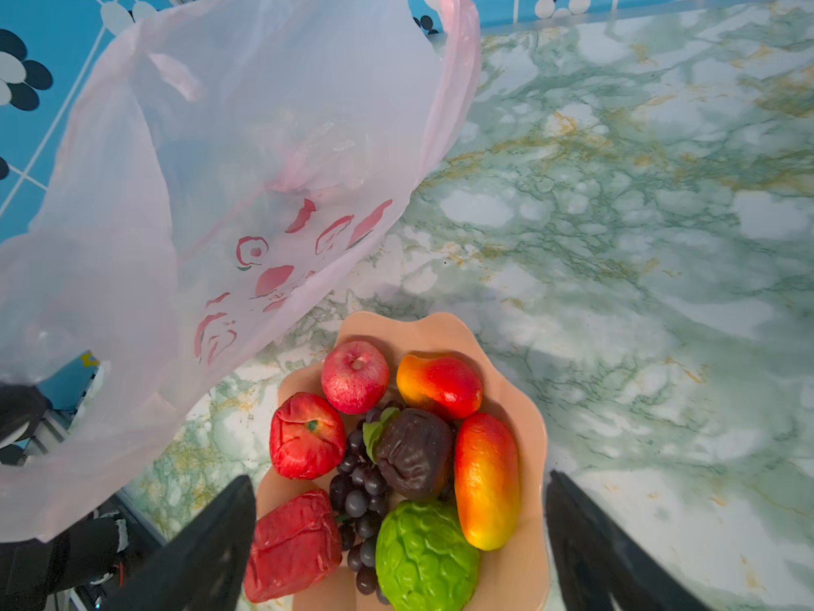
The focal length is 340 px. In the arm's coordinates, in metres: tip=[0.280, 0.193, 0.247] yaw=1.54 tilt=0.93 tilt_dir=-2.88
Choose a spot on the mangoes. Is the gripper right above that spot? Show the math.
Mangoes: at (485, 476)
Going straight down, the gripper lands at: (481, 468)
Error right in the picture ≈ 0.002 m
Error up in the picture ≈ -0.005 m
Picture right, in the arm's axes = (cos(yaw), sin(yaw)) = (cos(1.54), sin(1.54)) = (0.031, 1.000)
Picture up, in the arm's axes = (-sin(yaw), cos(yaw)) = (-1.000, 0.031)
Move = error right * picture right + error up * picture up = 0.002 * (0.031, 1.000) + (-0.005) * (-1.000, 0.031) = (0.005, 0.002) m
Goal = tip + move = (0.280, 0.193) + (0.005, 0.002) = (0.285, 0.195) m
Length of the move = sqrt(0.005^2 + 0.002^2) = 0.005 m
Lined up (within 0.02 m)? 0.005 < 0.02, so yes
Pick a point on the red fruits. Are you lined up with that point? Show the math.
Red fruits: at (306, 437)
Going straight down, the gripper lands at: (481, 468)
Error right in the picture ≈ -0.134 m
Error up in the picture ≈ 0.021 m
Picture right, in the arm's axes = (cos(yaw), sin(yaw)) = (cos(1.54), sin(1.54)) = (0.031, 1.000)
Picture up, in the arm's axes = (-sin(yaw), cos(yaw)) = (-1.000, 0.031)
Move = error right * picture right + error up * picture up = -0.134 * (0.031, 1.000) + 0.021 * (-1.000, 0.031) = (-0.025, -0.133) m
Goal = tip + move = (0.280, 0.193) + (-0.025, -0.133) = (0.255, 0.060) m
Length of the move = sqrt((-0.025)^2 + (-0.133)^2) = 0.135 m
Lined up (within 0.02 m)? 0.135 >= 0.02, so no
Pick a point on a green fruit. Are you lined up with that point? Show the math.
Green fruit: at (424, 555)
Going straight down, the gripper lands at: (481, 468)
Error right in the picture ≈ -0.042 m
Error up in the picture ≈ -0.048 m
Picture right, in the arm's axes = (cos(yaw), sin(yaw)) = (cos(1.54), sin(1.54)) = (0.031, 1.000)
Picture up, in the arm's axes = (-sin(yaw), cos(yaw)) = (-1.000, 0.031)
Move = error right * picture right + error up * picture up = -0.042 * (0.031, 1.000) + (-0.048) * (-1.000, 0.031) = (0.047, -0.043) m
Goal = tip + move = (0.280, 0.193) + (0.047, -0.043) = (0.327, 0.150) m
Length of the move = sqrt(0.047^2 + (-0.043)^2) = 0.064 m
Lined up (within 0.02 m)? 0.064 >= 0.02, so no
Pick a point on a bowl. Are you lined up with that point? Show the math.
Bowl: at (533, 423)
Going straight down, the gripper lands at: (481, 468)
Error right in the picture ≈ 0.037 m
Error up in the picture ≈ 0.027 m
Picture right, in the arm's axes = (cos(yaw), sin(yaw)) = (cos(1.54), sin(1.54)) = (0.031, 1.000)
Picture up, in the arm's axes = (-sin(yaw), cos(yaw)) = (-1.000, 0.031)
Move = error right * picture right + error up * picture up = 0.037 * (0.031, 1.000) + 0.027 * (-1.000, 0.031) = (-0.026, 0.038) m
Goal = tip + move = (0.280, 0.193) + (-0.026, 0.038) = (0.254, 0.231) m
Length of the move = sqrt((-0.026)^2 + 0.038^2) = 0.046 m
Lined up (within 0.02 m)? 0.046 >= 0.02, so no
